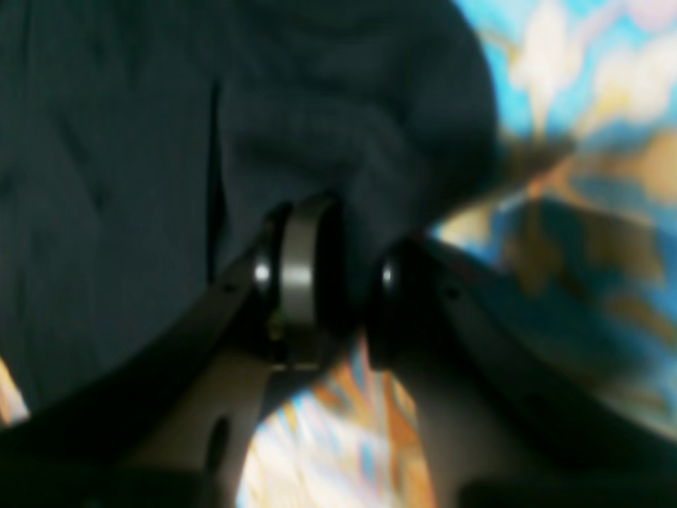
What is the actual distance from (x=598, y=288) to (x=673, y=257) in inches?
0.54

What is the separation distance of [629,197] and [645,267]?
0.046 ft

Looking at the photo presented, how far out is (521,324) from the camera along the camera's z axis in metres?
0.092

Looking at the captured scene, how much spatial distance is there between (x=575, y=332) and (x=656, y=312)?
1.5 centimetres

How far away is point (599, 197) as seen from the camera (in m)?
0.076

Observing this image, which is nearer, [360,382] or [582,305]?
[582,305]

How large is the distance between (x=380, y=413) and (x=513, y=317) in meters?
0.056

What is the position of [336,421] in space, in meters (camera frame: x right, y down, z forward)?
(-0.001, 0.059, 0.137)

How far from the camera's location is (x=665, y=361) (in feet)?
0.252

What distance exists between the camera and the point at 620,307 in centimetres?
7.9

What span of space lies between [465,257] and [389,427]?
0.215 feet

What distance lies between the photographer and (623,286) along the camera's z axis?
7.8 cm

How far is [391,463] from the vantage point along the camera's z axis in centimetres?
12.7

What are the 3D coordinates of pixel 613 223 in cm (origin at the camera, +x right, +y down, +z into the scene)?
(5.4, -0.6, 7.6)

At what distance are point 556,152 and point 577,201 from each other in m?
0.011

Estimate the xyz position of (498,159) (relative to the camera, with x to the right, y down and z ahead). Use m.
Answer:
(0.036, -0.021, 0.086)

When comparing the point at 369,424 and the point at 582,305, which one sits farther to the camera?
the point at 369,424

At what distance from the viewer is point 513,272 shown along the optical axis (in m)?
0.090

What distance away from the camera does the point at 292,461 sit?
15.8 cm

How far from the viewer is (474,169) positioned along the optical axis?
0.087m
